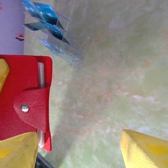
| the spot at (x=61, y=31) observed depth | 26.2 cm |
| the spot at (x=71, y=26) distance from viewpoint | 37.0 cm |
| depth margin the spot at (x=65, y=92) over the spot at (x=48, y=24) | 10.9 cm |
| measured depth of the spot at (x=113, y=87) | 27.5 cm |
